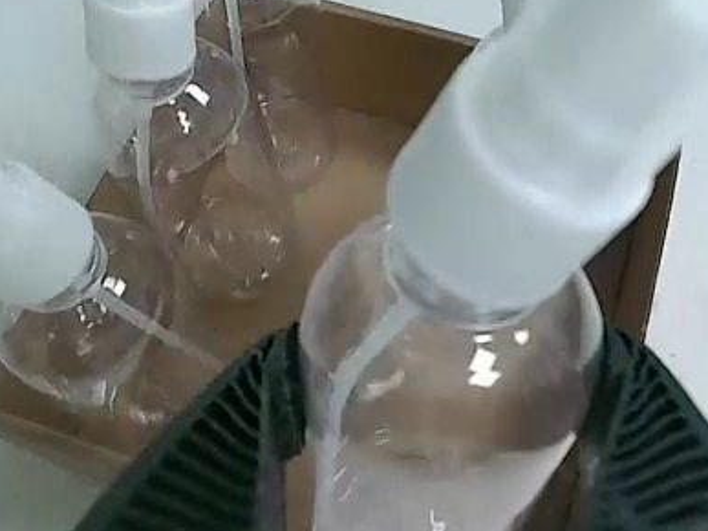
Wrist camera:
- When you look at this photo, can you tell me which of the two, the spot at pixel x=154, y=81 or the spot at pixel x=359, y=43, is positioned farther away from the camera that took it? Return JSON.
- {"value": "spot at pixel x=359, y=43"}
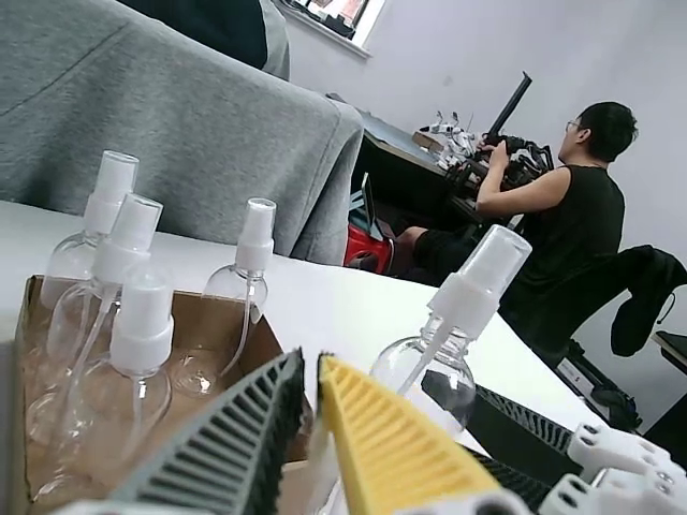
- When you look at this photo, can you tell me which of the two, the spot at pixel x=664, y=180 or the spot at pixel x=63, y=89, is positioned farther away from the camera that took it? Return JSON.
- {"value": "spot at pixel x=664, y=180"}
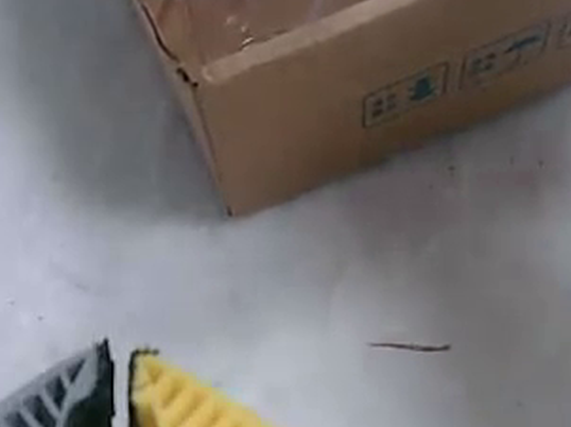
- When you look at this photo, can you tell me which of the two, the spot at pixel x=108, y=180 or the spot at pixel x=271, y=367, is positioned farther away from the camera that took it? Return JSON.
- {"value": "spot at pixel x=108, y=180"}
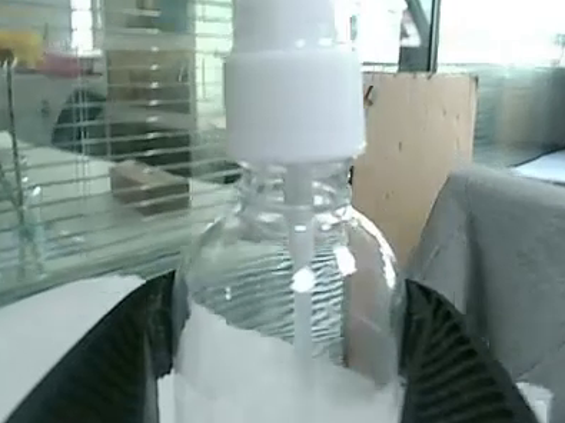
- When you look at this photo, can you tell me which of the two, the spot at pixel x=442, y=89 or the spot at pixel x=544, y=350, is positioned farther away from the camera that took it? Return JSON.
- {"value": "spot at pixel x=442, y=89"}
